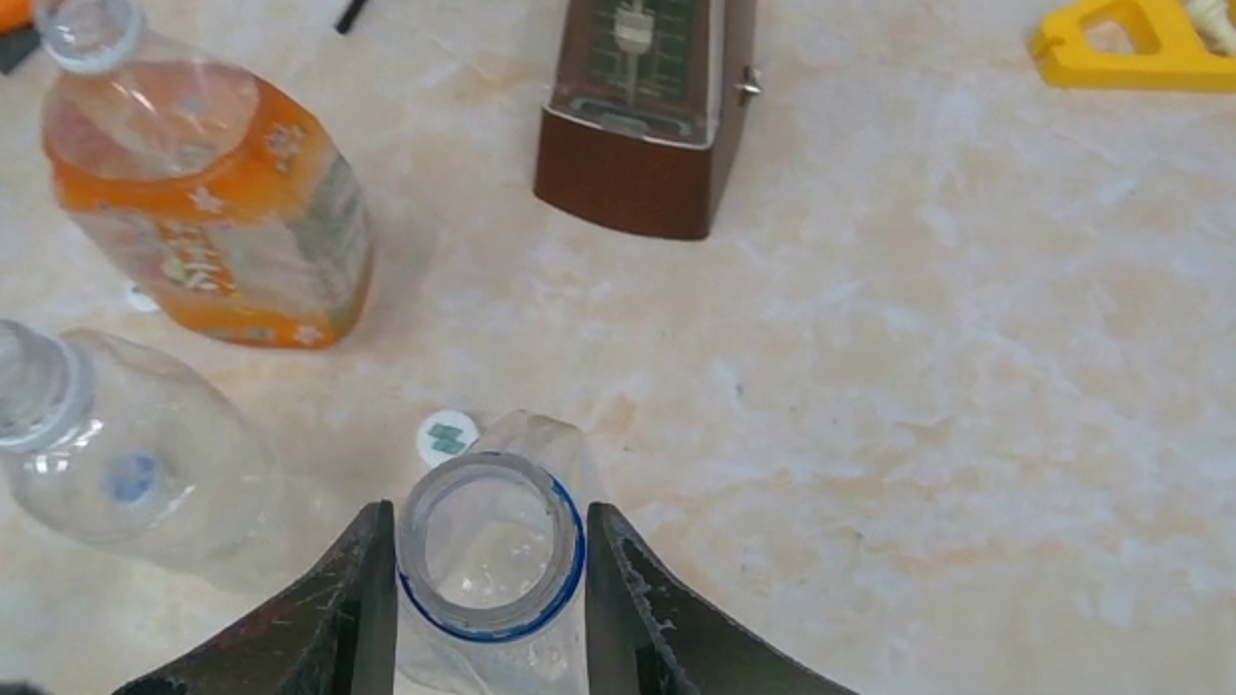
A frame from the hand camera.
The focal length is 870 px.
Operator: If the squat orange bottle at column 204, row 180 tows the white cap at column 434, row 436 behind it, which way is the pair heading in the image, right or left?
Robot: Left
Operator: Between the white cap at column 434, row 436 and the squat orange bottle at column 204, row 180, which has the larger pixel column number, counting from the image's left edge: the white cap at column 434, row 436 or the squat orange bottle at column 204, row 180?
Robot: The white cap
